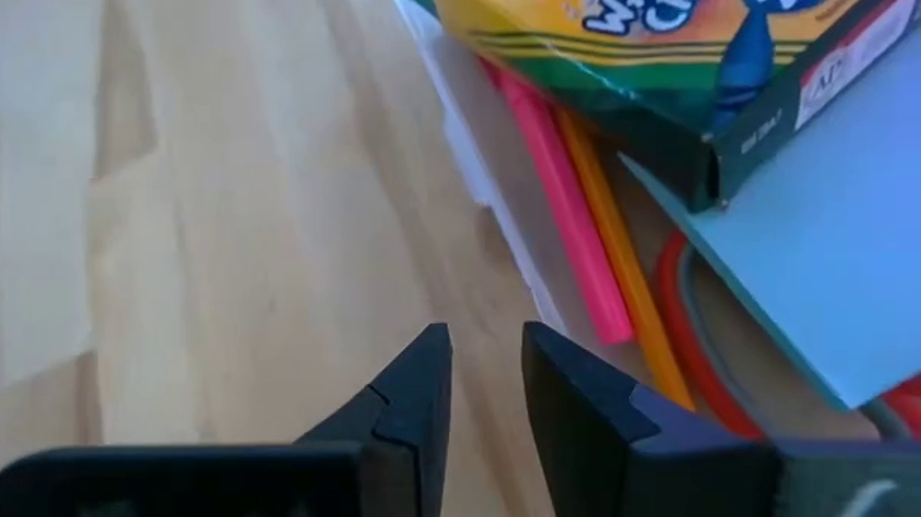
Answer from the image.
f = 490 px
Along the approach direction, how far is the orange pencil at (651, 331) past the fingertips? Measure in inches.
0.4

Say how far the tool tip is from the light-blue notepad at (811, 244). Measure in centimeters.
7.2

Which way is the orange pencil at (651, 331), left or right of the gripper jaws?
right

